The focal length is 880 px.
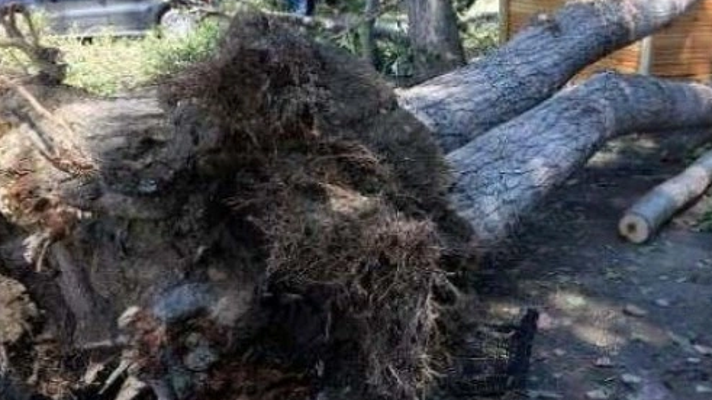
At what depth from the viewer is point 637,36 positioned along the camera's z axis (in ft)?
21.3

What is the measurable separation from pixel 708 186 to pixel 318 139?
3911 mm

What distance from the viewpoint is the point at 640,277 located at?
481 cm

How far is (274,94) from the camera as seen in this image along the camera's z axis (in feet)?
9.83

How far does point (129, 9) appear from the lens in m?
12.4

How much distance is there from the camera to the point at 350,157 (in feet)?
10.3

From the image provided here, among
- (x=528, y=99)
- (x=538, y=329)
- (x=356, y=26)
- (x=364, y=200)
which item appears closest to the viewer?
(x=364, y=200)

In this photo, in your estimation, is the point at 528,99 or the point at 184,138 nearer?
the point at 184,138

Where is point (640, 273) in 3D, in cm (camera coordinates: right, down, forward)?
(159, 41, 486)

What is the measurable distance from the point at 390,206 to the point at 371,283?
30cm

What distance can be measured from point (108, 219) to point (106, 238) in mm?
83

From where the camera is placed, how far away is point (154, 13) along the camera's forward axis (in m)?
12.4

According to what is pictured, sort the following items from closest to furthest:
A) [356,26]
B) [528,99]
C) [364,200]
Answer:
[364,200] → [528,99] → [356,26]

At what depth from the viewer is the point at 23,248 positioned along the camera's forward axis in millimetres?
3618

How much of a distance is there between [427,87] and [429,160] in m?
1.67

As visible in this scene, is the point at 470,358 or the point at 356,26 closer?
the point at 470,358

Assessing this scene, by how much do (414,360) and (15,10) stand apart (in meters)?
2.19

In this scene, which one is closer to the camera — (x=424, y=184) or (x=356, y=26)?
(x=424, y=184)

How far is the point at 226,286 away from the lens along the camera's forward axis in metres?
3.19

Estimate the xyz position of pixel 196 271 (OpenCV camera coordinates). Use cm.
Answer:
(-58, 26, 322)

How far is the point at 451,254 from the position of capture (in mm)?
3260

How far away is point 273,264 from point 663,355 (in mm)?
2089

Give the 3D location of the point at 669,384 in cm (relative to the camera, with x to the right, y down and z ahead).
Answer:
(137, 81, 381)
